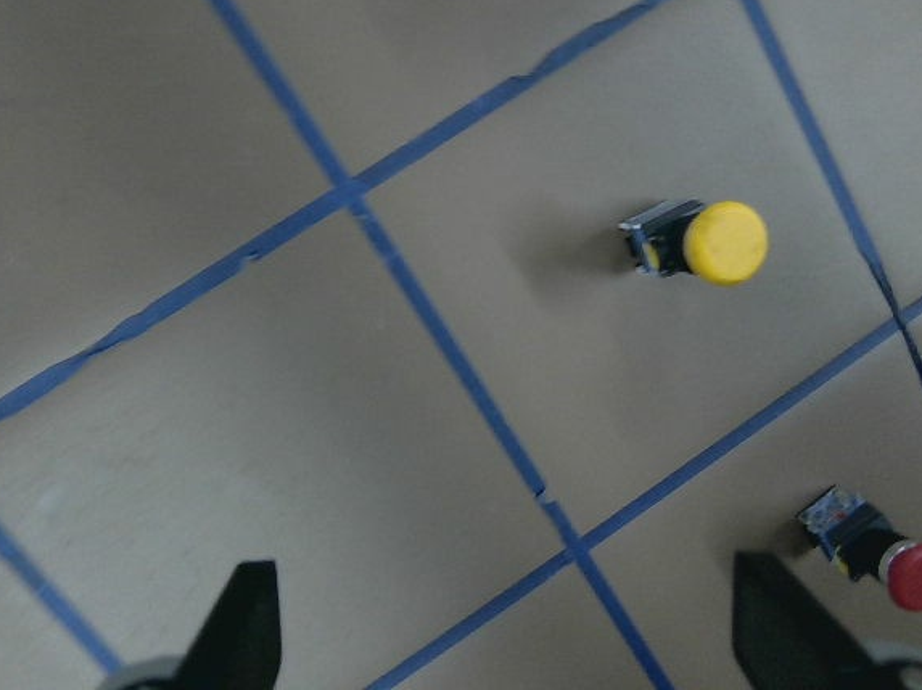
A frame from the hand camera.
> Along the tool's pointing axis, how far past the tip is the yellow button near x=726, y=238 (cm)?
18.1
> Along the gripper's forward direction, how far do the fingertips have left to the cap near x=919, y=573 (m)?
0.216
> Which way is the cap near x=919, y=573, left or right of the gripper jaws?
right
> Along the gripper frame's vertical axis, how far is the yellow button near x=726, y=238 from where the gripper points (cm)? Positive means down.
-6.7
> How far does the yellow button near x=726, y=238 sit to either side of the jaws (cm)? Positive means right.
11.2
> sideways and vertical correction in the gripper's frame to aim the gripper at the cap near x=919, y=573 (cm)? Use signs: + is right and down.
[23.3, 10.6]
